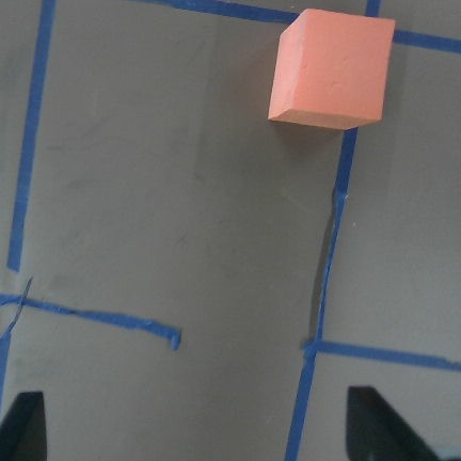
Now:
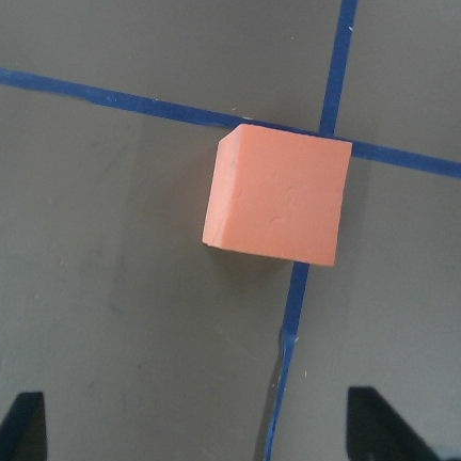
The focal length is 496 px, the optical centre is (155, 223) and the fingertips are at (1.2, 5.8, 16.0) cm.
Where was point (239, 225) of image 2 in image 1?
[305, 90]
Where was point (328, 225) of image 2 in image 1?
[376, 87]
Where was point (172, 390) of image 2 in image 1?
[246, 240]
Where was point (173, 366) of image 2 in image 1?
[246, 222]
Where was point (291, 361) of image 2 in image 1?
[342, 214]
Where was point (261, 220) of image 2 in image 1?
[323, 85]
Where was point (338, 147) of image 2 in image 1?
[384, 24]
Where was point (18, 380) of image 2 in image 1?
[125, 236]
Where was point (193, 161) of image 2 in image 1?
[259, 53]
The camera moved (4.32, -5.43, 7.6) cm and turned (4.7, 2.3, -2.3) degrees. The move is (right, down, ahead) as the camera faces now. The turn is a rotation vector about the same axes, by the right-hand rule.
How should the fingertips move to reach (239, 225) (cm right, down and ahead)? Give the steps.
Match in image 1: (305, 90)
Lens distortion: small
With the camera's turn undone = (305, 90) rotated by (-4.7, -2.3, 2.3) degrees = (285, 140)
Shift in y = 140 - 225 = -85 px
Pixels from centre = 140 - 223 = -83 px
Depth = (focal length * move down - pixels from centre * move ahead) / shift = (496 * (-5.43) - (-83) * 7.6) / (-85) = (-2693.28 - (-630.8)) / (-85) = -2062.48 / (-85) = 24.3 cm
Right of the camera = (x - centre x) * depth / focal length = (239 - 155) * 24.3 / 496 = 4.1 cm
Down from the camera = (y - centre y) * depth / focal length = (225 - 223) * 24.3 / 496 = 0.1 cm
Offset = (right, down, depth) - fingertips = (4.1, 0.1, 24.3) - (1.2, 5.8, 16.0) = (2.9, -5.7, 8.3) cm
Between the fingers? no
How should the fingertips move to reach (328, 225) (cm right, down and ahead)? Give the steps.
Match in image 1: (376, 87)
Lens distortion: small
With the camera's turn undone = (376, 87) rotated by (-4.7, -2.3, 2.3) degrees = (353, 140)
Shift in y = 140 - 225 = -85 px
Pixels from centre = 140 - 223 = -83 px
Depth = (focal length * move down - pixels from centre * move ahead) / shift = (496 * (-5.43) - (-83) * 7.6) / (-85) = (-2693.28 - (-630.8)) / (-85) = -2062.48 / (-85) = 24.3 cm
Right of the camera = (x - centre x) * depth / focal length = (328 - 155) * 24.3 / 496 = 8.5 cm
Down from the camera = (y - centre y) * depth / focal length = (225 - 223) * 24.3 / 496 = 0.1 cm
Offset = (right, down, depth) - fingertips = (8.5, 0.1, 24.3) - (1.2, 5.8, 16.0) = (7.3, -5.7, 8.3) cm
Between the fingers? no
